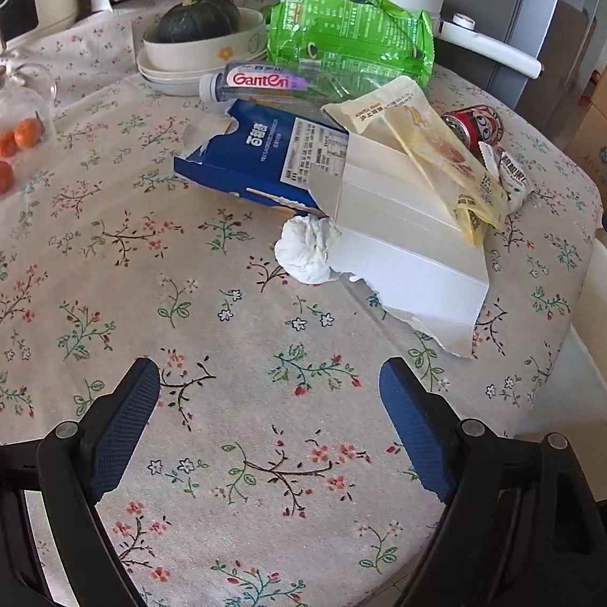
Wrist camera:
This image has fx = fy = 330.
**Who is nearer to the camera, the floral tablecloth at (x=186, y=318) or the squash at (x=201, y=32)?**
the floral tablecloth

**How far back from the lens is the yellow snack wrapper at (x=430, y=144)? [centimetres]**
21.6 cm

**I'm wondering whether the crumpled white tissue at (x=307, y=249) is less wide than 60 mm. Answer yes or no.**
yes

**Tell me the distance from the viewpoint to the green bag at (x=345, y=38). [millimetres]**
276 mm

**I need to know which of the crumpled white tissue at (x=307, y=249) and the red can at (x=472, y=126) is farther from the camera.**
the red can

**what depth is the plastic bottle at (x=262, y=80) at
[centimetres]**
26.6 cm

